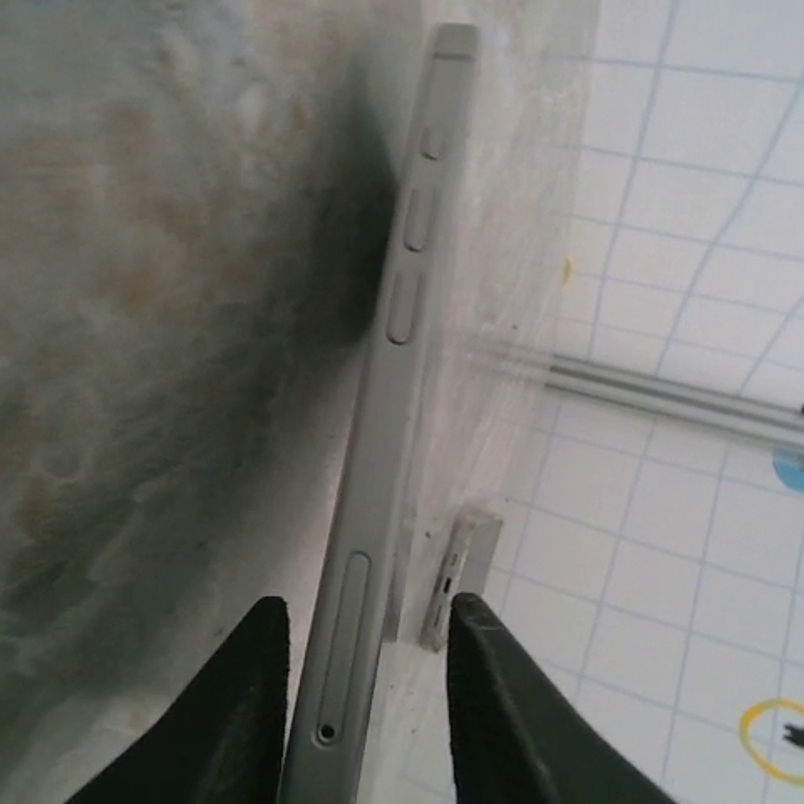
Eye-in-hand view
- Which way and how far, horizontally and vertically, to line the fingers up with the phone at (397,386) (cm)?
- right 0.3 cm / up 3.5 cm
- How far forward along the approach axis does the phone at (397,386) sit relative to the gripper's fingertips (cm)?
- 1.0 cm
